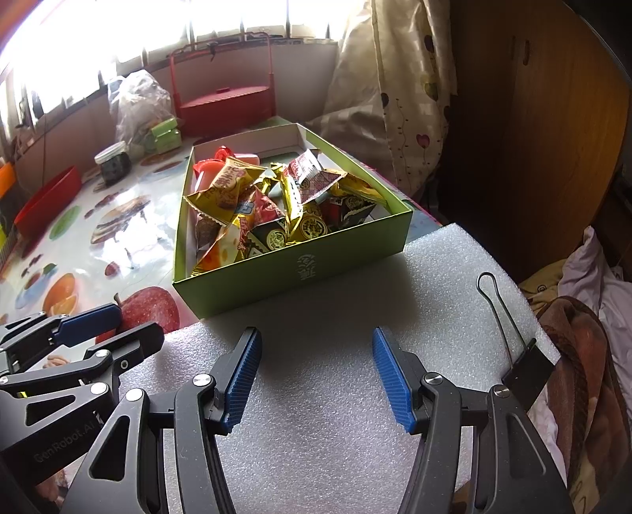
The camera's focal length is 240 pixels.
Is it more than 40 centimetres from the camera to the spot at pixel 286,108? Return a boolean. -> true
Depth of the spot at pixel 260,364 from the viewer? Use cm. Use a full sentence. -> Along the camera's viewing axis, the spot at pixel 260,364 is 12.0 centimetres out.
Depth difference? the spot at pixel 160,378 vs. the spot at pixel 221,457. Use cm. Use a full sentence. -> In this image, the spot at pixel 160,378 is behind the spot at pixel 221,457 by roughly 2.5 centimetres.
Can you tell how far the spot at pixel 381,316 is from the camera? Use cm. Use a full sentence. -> From where the picture was taken, the spot at pixel 381,316 is about 13.6 centimetres away.
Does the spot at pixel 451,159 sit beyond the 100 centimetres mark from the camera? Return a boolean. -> false
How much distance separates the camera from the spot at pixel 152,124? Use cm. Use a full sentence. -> The spot at pixel 152,124 has a depth from the camera of 36.5 centimetres.
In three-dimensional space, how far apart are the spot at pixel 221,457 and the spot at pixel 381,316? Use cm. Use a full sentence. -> A string stretched from the spot at pixel 221,457 to the spot at pixel 381,316 would measure 11.7 centimetres.
